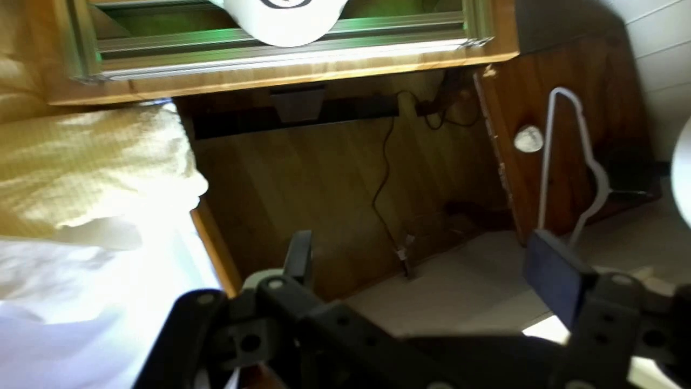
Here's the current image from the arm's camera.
With the spot at (417, 370) as zero, what's the depth of the bench at (513, 103) (centimeters)? Just the number.
Answer: 84
what depth is the spot at (71, 113) at
Give it in centimeters. Just the number.
Answer: 48
I want to know how far the spot at (74, 87) is from the camera. Give it in centimeters. Just the number.
Answer: 47
If I'm looking through this camera, how far away is the spot at (408, 287) (centimeters)? Just the number.
Answer: 124
